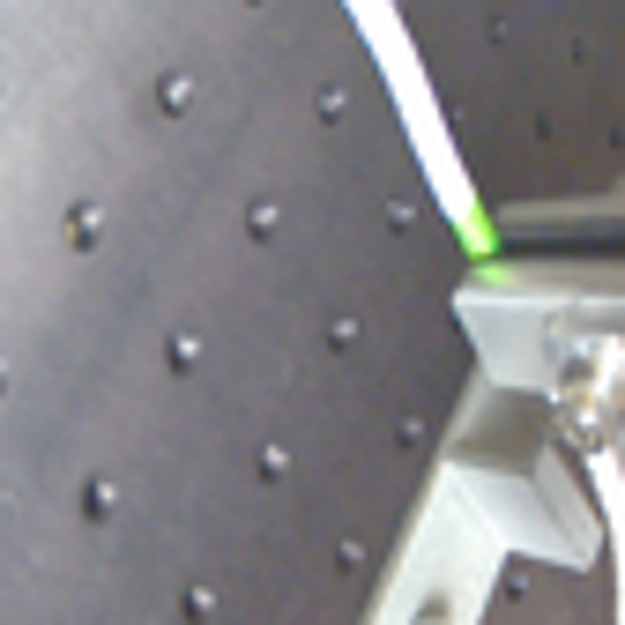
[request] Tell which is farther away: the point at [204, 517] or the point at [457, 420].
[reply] point at [457, 420]
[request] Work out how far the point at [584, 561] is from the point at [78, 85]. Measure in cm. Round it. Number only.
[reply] 12
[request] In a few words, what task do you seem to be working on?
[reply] Possibly handling or placing a cable.
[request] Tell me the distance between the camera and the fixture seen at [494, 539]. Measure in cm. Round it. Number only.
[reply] 18
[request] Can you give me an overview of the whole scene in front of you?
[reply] A dark grey surface with a regular pattern of small holes or studs fills most of the blurry view. On the right is a pale grey angled bracket with a shiny metallic part and a white strand beside it. A white strip comes down from the top and ends in a bright green tip at the bracket's upper corner.
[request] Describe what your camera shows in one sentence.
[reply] A white, cable-like strip with a bright green tip meets a pale grey angled bracket in front of a dark surface dotted with rows of holes.
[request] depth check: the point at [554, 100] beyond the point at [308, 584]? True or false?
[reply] true
